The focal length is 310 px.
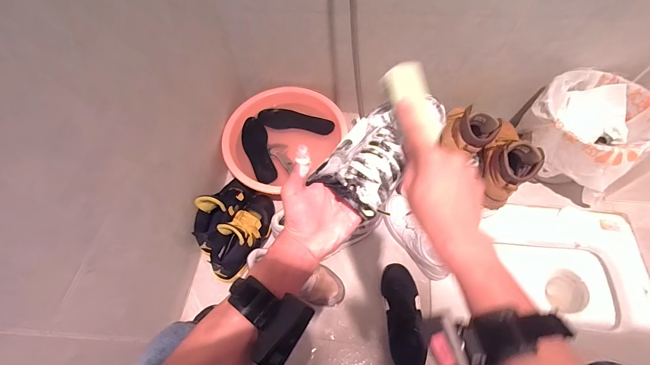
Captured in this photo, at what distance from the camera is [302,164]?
0.353m

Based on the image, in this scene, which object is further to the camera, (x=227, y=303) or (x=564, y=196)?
(x=564, y=196)

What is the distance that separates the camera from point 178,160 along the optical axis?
0.718m

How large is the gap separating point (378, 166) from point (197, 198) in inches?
23.32

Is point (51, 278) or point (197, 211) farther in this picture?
point (197, 211)

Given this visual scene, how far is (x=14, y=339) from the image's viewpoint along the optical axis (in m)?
0.427

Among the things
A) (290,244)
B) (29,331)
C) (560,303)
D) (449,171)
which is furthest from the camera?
(560,303)

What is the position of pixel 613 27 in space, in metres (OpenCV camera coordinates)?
(0.745, -0.402, 0.799)

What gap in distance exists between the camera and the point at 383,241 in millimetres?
903

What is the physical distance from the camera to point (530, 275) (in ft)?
3.527

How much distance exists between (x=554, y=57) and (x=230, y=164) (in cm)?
98.2

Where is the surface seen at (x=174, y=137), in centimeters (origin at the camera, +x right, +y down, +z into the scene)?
(-34.1, -10.1, 70.2)

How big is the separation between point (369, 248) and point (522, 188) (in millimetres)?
554

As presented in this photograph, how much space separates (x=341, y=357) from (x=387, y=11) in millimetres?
889

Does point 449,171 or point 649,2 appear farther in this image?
point 649,2

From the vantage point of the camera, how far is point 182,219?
0.775 metres

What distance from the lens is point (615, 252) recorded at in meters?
0.905

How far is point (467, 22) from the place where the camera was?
0.839m

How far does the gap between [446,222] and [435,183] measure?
41 mm

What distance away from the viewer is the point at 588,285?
0.918 m

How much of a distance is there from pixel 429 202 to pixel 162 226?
61.7cm

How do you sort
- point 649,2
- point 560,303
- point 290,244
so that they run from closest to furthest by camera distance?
point 290,244 < point 649,2 < point 560,303

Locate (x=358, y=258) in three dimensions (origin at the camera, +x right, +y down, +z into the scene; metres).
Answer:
(0.095, 0.218, 0.884)
